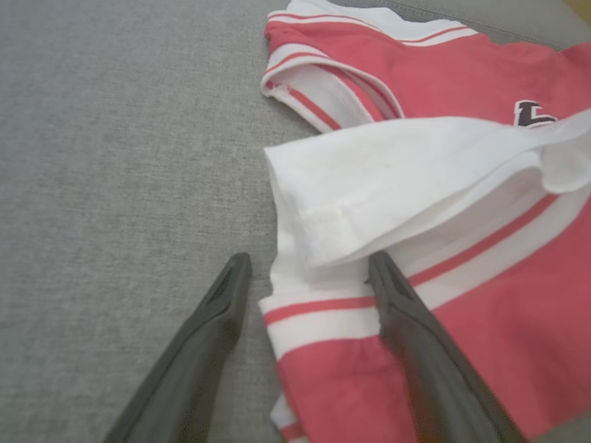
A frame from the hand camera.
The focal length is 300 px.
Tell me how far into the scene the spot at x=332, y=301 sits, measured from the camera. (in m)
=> 0.088 metres
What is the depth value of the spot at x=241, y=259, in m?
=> 0.094 metres
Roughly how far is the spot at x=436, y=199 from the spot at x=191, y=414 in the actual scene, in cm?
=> 8.4 centimetres
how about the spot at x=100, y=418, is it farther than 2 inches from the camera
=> Yes
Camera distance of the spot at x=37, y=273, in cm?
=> 8.8 centimetres
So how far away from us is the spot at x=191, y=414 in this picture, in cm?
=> 6.0 centimetres
